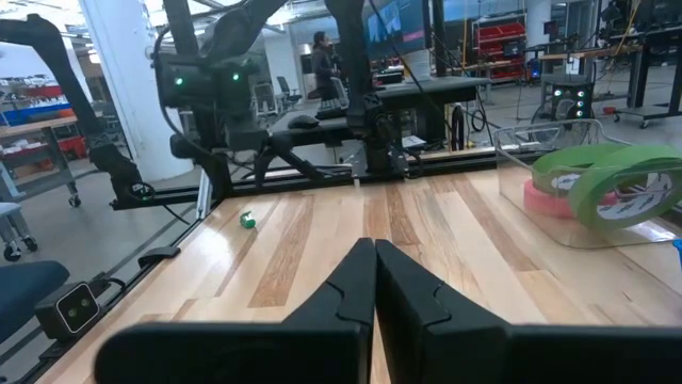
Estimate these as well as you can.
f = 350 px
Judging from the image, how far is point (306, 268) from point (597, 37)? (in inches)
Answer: Approximately 213 inches
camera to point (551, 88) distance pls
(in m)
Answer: Approximately 4.59 meters
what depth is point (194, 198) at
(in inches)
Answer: Approximately 32 inches
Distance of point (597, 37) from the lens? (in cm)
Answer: Approximately 428 centimeters
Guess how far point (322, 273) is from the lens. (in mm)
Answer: Approximately 450 millimeters
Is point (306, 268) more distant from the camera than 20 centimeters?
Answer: Yep
